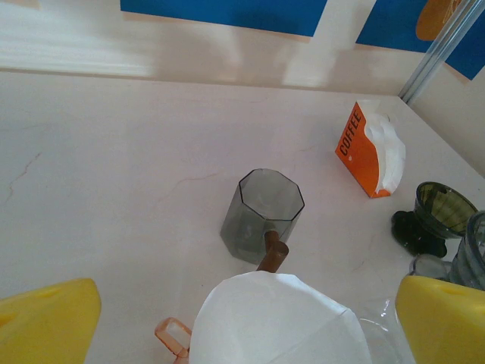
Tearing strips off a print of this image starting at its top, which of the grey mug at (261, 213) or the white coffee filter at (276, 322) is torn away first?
the grey mug
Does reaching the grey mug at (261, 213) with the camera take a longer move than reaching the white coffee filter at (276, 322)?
yes
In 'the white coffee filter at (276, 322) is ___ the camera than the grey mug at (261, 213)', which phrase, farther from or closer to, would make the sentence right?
closer to
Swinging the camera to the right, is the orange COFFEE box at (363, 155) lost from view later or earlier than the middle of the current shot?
later
